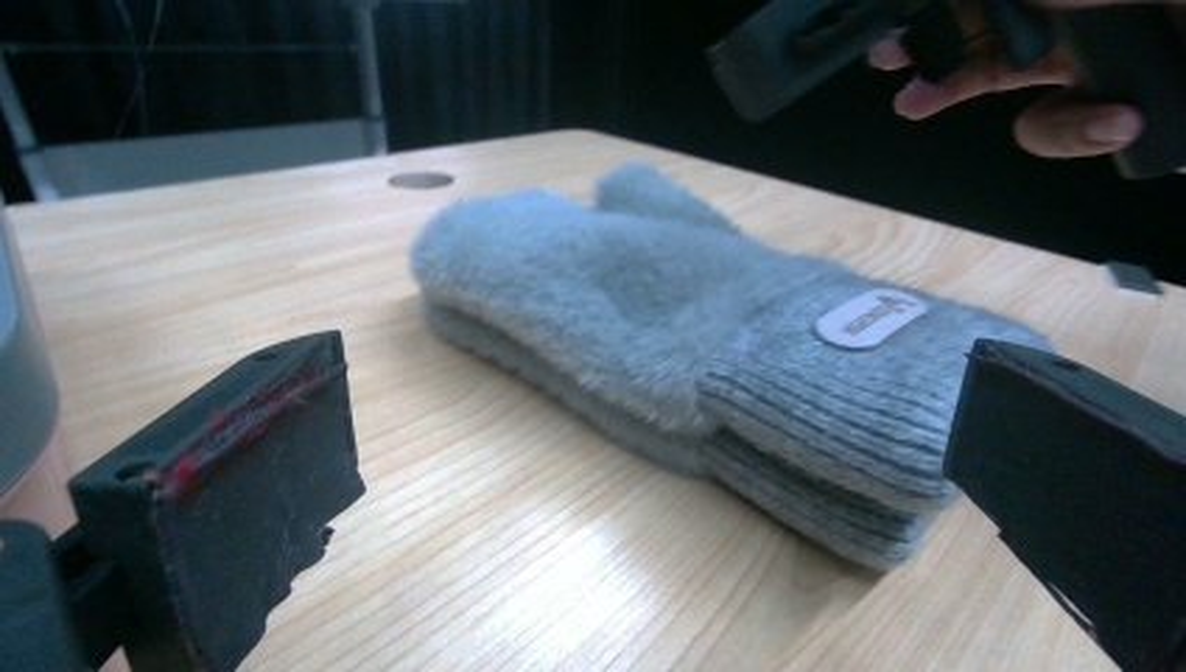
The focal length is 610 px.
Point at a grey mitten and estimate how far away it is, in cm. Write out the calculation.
Pixel: (672, 323)
Edges: (652, 456), (758, 244)
Apparent size = sqrt((758 - 652)**2 + (456 - 244)**2) = 237 px
Actual size ~ 7.5 cm
Distance = focal length * actual size / apparent size = 610 * 7.5 / 237 = 19.3 cm
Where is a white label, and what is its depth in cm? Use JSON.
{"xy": [871, 320], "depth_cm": 16.2}
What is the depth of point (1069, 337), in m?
0.294
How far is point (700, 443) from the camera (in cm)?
18.2
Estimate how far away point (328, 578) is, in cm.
15.1
